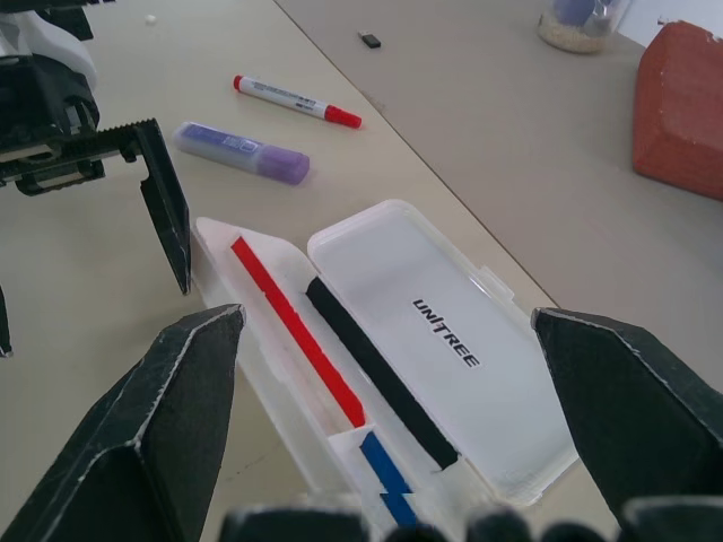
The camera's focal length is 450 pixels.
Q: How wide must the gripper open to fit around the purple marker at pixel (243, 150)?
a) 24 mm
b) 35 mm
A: a) 24 mm
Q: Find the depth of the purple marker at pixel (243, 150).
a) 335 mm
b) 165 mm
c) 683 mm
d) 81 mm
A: a) 335 mm
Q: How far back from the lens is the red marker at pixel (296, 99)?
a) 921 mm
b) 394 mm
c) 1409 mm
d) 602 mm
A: b) 394 mm
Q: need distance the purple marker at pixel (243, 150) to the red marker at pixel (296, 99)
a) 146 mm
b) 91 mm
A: b) 91 mm
